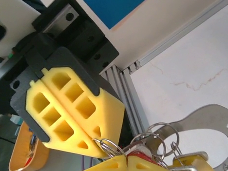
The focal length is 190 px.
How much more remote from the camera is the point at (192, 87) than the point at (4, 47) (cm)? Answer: 35.5cm.
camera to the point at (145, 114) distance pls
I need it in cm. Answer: 54.3cm.
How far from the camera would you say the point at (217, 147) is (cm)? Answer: 37.6cm.
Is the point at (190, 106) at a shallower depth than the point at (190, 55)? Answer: Yes.
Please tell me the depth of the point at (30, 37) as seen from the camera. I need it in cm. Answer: 14.0cm.
